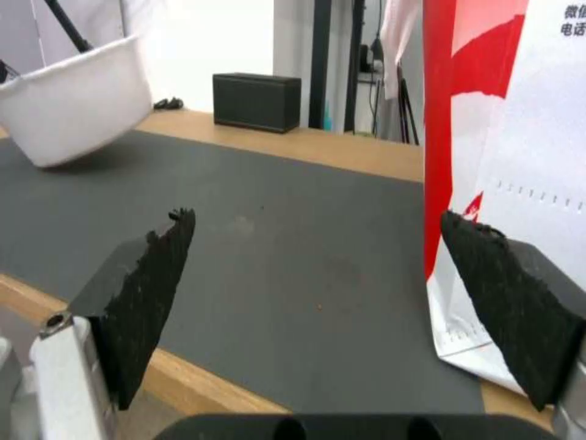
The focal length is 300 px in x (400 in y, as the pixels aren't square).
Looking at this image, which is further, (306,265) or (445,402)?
(306,265)

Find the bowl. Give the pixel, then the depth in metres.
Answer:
(74,110), 0.415 metres

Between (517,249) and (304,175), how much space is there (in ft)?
1.466

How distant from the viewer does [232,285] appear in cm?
29.1

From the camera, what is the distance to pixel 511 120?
170 mm

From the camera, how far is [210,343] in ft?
0.775

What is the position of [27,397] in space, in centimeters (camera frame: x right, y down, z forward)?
(-6.0, 2.9, 6.7)

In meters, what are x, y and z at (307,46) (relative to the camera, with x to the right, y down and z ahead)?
(0.045, -0.457, 1.010)

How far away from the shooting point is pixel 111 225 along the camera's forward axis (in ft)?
1.201

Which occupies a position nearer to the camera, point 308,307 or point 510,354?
point 510,354

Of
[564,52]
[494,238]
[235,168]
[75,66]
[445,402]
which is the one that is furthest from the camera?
[235,168]

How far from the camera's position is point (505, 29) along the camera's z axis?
166 mm

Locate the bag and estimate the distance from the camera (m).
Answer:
(519,122), 0.168 m

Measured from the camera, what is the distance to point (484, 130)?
0.179m

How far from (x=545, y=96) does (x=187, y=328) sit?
26.9 cm

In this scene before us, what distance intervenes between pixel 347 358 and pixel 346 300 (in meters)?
0.056

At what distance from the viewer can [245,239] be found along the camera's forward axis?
35.5 cm

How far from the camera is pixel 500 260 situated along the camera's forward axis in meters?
0.095

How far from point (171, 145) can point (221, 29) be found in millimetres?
373
